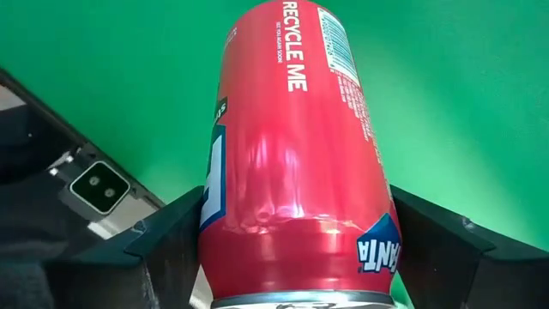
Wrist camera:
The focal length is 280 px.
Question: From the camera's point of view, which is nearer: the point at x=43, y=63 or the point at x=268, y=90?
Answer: The point at x=268, y=90.

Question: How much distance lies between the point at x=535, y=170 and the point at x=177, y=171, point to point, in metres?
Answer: 0.312 m.

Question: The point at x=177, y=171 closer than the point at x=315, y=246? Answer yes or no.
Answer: No.

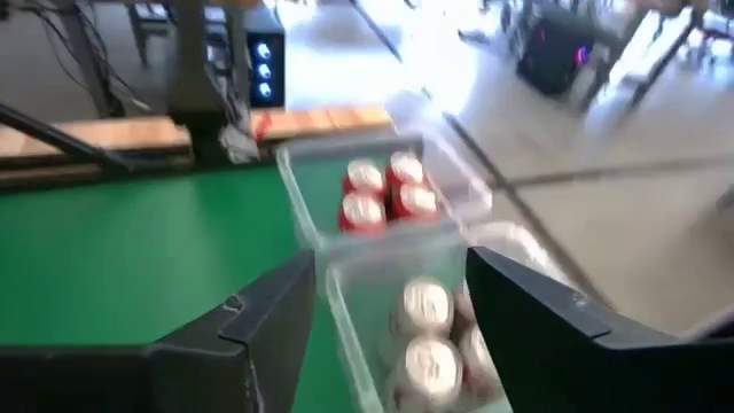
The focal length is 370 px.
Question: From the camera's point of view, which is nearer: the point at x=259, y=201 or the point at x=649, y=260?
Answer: The point at x=259, y=201.

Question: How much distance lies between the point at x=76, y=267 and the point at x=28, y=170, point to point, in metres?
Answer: 0.220 m.

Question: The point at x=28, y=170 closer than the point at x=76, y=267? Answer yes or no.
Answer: No.

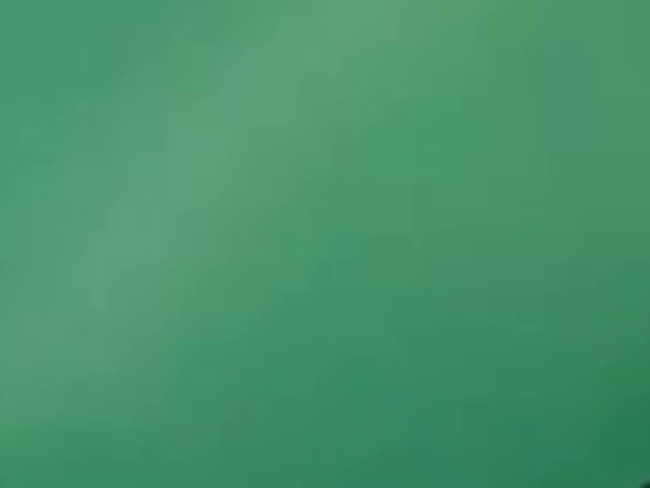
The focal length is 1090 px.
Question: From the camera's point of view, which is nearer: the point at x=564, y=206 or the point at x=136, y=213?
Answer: The point at x=136, y=213.

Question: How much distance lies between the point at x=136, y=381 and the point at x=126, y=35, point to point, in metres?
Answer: 0.104 m.

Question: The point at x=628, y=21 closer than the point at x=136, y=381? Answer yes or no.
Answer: No.

